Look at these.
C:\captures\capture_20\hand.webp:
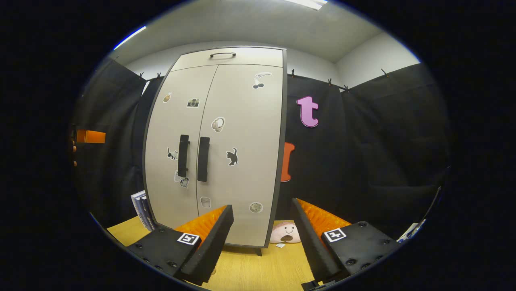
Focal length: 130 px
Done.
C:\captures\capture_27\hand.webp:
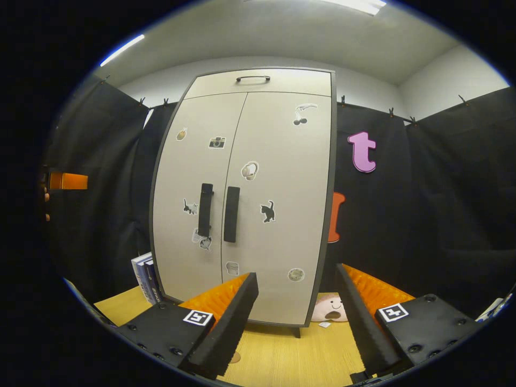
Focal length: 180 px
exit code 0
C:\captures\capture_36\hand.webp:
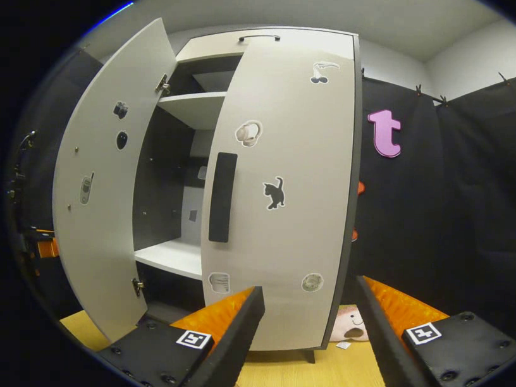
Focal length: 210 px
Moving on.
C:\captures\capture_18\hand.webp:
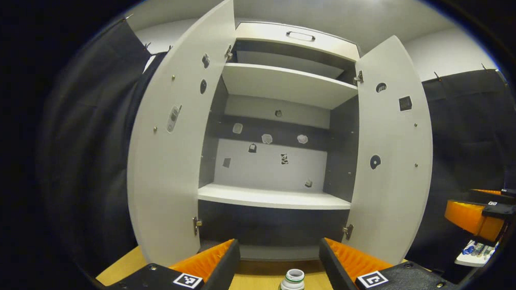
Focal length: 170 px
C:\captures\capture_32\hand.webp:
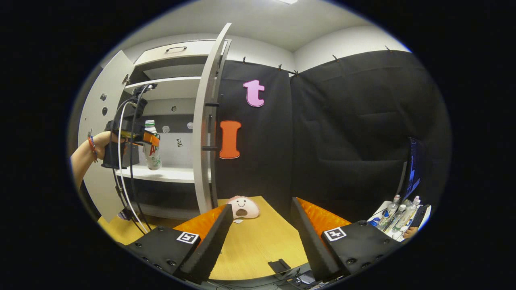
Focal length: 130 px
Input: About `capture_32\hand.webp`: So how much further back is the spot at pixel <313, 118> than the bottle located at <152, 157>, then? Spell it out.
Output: Sixty-nine centimetres.
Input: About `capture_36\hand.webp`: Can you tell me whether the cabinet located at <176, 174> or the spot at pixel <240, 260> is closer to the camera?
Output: The spot at pixel <240, 260>.
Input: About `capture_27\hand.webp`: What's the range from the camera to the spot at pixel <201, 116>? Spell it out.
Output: Fifty centimetres.
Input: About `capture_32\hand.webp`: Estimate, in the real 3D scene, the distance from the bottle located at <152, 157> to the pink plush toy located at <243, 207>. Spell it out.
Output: Fifty-six centimetres.
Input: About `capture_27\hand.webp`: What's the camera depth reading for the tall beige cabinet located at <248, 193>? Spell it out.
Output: Forty-four centimetres.
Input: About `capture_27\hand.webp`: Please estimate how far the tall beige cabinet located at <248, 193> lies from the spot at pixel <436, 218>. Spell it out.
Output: One hundred five centimetres.
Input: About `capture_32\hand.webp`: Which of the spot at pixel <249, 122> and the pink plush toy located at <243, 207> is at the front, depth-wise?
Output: The pink plush toy located at <243, 207>.
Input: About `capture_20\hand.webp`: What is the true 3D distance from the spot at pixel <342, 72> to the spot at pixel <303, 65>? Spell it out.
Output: Seventy-three centimetres.
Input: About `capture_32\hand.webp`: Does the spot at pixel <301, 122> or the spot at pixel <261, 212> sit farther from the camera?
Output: The spot at pixel <301, 122>.
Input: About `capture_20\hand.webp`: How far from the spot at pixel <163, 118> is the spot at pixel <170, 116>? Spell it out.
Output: Four centimetres.
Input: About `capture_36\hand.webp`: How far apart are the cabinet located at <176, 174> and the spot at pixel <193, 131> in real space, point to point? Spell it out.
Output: Twenty centimetres.
